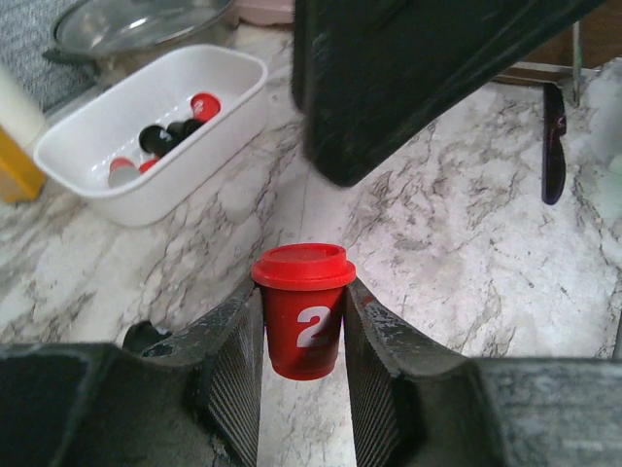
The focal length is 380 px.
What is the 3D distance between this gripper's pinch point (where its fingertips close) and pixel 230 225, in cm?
23.5

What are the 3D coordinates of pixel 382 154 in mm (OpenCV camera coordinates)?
(17, -19, 89)

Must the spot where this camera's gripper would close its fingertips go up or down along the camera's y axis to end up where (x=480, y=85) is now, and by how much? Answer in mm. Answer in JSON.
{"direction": "up", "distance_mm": 49}

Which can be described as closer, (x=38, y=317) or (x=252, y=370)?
(x=252, y=370)

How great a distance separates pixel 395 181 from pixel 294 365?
283mm

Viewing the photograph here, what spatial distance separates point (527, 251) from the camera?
31.4 cm

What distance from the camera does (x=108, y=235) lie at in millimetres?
385

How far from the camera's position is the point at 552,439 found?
0.097 feet

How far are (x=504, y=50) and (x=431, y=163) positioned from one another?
32.9cm

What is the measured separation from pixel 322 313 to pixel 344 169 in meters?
0.053

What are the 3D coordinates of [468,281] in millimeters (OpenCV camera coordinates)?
(127, 37, 304)

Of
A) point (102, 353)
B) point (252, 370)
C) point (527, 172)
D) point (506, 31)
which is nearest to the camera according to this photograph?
point (102, 353)

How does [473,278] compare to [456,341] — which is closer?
[456,341]

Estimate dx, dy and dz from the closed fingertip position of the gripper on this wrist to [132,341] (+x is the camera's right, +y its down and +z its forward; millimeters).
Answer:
(-123, 60, 125)

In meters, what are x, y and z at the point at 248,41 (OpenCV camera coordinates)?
(-0.100, -0.310, 0.606)

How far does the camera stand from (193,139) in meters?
0.357

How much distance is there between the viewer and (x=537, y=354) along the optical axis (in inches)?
10.36

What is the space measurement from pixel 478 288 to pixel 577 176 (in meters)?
0.164

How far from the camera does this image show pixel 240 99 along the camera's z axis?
38.7 cm

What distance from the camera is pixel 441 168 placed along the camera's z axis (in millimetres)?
384

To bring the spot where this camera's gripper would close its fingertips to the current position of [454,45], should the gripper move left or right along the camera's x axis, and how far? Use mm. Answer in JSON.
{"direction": "right", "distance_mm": 35}

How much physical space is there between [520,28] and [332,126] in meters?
0.041

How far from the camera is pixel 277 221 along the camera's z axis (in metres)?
0.368

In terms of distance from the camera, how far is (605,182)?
13.68 inches

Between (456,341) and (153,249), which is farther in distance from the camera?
(153,249)

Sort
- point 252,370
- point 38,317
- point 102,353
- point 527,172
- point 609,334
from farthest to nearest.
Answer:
point 527,172 → point 38,317 → point 609,334 → point 252,370 → point 102,353
